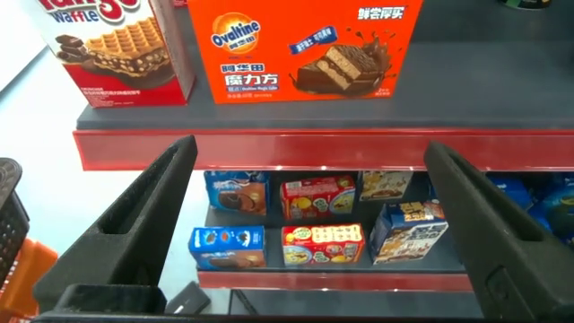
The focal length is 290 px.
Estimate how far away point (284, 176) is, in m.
0.604
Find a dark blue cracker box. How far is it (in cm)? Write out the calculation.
Location: (226, 247)
Endpoints: (189, 249), (263, 247)
Size in pixels = sqrt((263 - 189)**2 + (249 - 247)**2) = 74 px
Physical size ~ 12.9 cm
Depth = focal length * physical size / size in pixels = 290 * 12.9 / 74 = 50.6 cm
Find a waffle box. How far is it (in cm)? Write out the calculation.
Location: (296, 49)
Endpoints: (201, 51), (406, 51)
Size in pixels = 406 - 201 = 205 px
Physical size ~ 16.6 cm
Depth = focal length * physical size / size in pixels = 290 * 16.6 / 205 = 23.5 cm
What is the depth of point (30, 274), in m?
0.322
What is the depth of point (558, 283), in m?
0.067
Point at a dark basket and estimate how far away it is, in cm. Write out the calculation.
Location: (14, 225)
Endpoints: (14, 161), (14, 261)
Size in pixels = 261 - 161 = 100 px
Physical size ~ 10.9 cm
Depth = focal length * physical size / size in pixels = 290 * 10.9 / 100 = 31.6 cm
